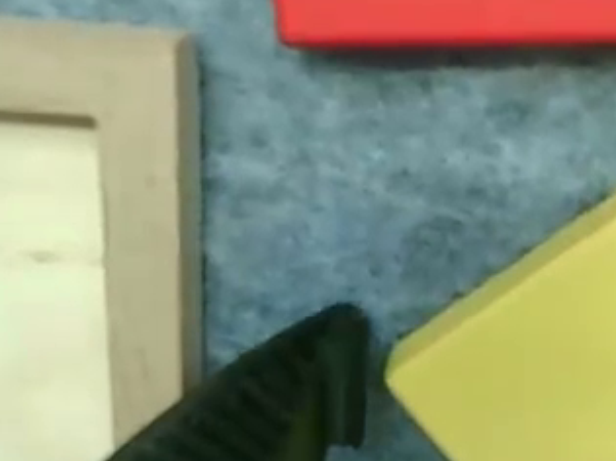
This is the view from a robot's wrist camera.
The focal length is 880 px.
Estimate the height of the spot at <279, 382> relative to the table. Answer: 15 mm
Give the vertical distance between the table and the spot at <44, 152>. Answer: 0 mm
